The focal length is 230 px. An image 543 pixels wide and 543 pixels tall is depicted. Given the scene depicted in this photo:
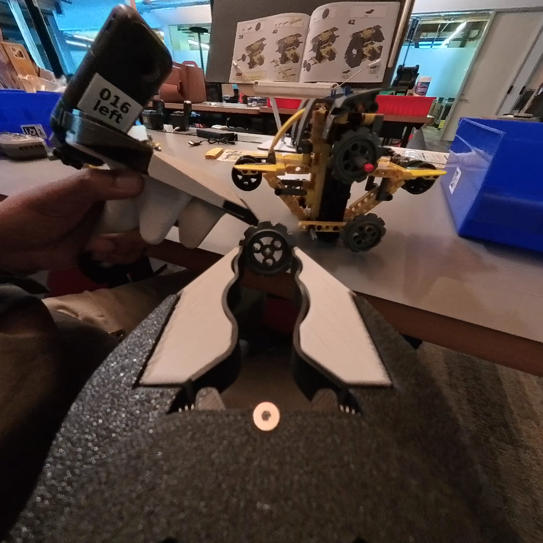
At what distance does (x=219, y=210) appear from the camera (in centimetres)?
18.5

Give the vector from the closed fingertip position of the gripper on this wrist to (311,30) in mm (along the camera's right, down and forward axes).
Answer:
(85, -499, 332)

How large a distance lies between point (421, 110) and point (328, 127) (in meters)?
1.851

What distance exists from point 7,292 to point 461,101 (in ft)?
24.413

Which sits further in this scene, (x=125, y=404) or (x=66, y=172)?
(x=66, y=172)

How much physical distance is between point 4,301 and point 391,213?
0.421m

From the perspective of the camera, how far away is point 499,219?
0.756ft

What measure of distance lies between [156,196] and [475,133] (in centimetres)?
39.3

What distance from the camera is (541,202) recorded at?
212 millimetres

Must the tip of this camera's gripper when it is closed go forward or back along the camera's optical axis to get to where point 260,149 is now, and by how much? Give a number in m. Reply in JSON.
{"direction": "forward", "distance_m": 0.478}

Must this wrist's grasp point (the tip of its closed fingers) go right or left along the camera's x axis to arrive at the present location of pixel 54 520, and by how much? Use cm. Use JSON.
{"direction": "left", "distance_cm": 3.9}

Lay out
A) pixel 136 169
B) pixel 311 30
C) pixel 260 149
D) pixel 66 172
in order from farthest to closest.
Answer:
1. pixel 260 149
2. pixel 311 30
3. pixel 66 172
4. pixel 136 169

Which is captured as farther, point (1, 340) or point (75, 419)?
point (1, 340)

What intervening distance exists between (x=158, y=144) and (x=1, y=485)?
2.197 ft

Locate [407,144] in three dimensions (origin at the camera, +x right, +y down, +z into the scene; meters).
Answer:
(1.171, -1.095, 1.963)

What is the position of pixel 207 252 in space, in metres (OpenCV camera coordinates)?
(-0.064, -0.019, 0.225)

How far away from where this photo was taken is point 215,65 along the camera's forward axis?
0.595 metres

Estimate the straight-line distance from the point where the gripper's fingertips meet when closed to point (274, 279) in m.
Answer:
0.060

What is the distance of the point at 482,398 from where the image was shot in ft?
2.773

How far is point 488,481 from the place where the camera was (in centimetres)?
65.8

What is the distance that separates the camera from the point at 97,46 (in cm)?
16.2

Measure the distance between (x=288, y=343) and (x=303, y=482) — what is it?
0.321 m

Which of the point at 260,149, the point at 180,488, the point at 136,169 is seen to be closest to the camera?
the point at 180,488

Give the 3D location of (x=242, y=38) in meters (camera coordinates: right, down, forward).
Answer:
(-0.071, -0.567, 0.555)

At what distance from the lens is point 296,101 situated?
1701mm

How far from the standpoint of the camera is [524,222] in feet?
0.731

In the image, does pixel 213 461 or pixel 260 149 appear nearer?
pixel 213 461
